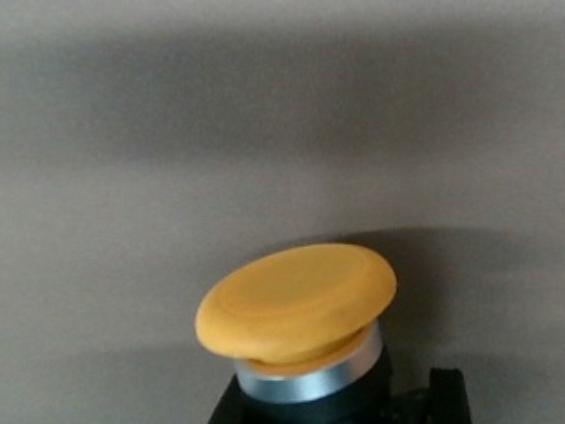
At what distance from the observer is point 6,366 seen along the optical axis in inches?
7.22

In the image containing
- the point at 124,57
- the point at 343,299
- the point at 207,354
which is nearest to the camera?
the point at 343,299

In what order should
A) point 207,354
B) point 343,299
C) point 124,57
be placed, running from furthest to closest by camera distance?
point 207,354
point 124,57
point 343,299

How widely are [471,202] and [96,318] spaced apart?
91 millimetres

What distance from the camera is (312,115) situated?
143 mm

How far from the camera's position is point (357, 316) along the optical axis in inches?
5.00

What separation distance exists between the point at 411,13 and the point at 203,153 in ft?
0.173

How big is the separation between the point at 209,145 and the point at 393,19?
47 mm

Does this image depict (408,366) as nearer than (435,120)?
No

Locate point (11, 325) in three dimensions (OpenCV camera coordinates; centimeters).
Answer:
(-6.3, 2.6, 17.9)

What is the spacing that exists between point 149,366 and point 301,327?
62 millimetres

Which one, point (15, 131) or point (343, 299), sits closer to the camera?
point (343, 299)

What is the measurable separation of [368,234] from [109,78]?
63 mm

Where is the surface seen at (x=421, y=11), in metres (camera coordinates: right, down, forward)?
(0.027, -0.039, 0.131)

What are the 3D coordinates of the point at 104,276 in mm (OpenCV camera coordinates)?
(-40, 14, 168)

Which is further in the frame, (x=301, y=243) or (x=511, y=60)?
(x=301, y=243)

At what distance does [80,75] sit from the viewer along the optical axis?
152 mm

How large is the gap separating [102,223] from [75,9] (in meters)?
0.046

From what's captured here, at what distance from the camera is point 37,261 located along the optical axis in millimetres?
171

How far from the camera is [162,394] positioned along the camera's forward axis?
0.577 feet

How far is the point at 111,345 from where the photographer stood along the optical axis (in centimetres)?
17.4

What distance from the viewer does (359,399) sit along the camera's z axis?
13.2 cm

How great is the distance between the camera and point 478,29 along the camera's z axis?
0.129m
